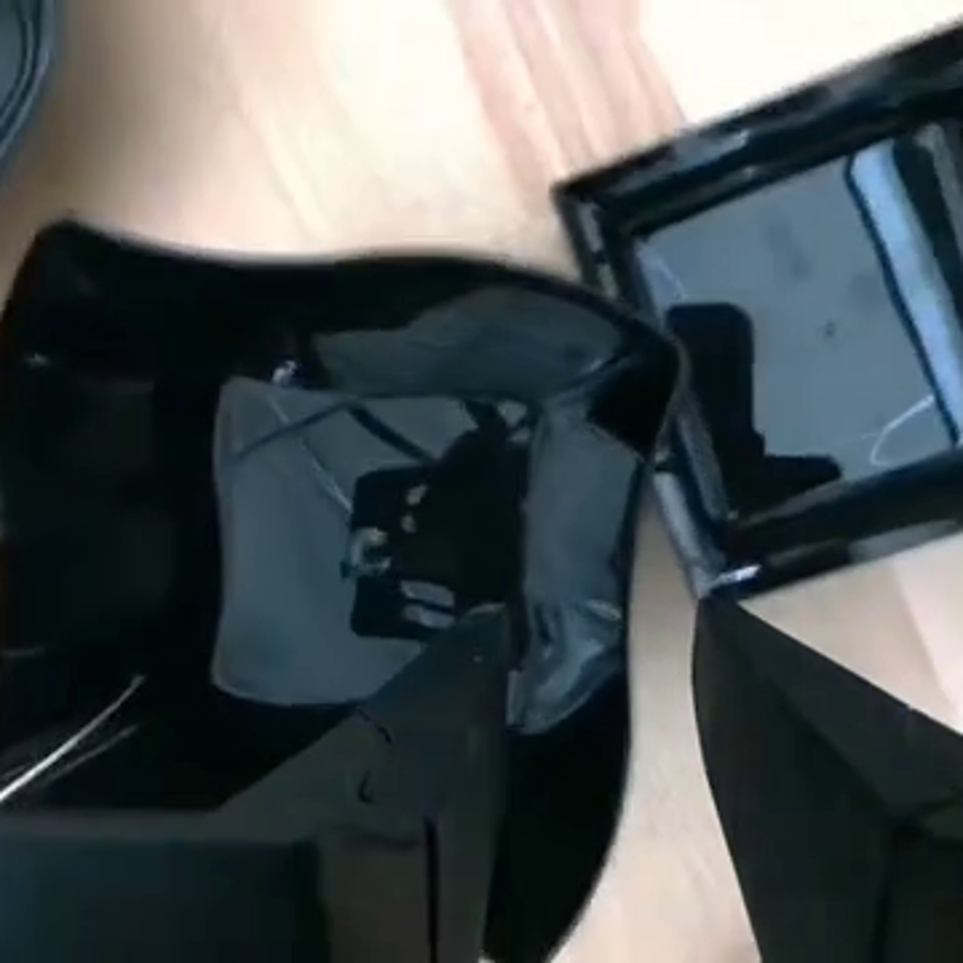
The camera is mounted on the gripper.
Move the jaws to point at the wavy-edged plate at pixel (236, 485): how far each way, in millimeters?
left by 50 mm / up by 12 mm

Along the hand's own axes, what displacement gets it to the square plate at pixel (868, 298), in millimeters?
right by 40 mm / up by 38 mm / forward by 29 mm

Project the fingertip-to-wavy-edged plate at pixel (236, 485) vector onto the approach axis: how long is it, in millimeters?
23 mm

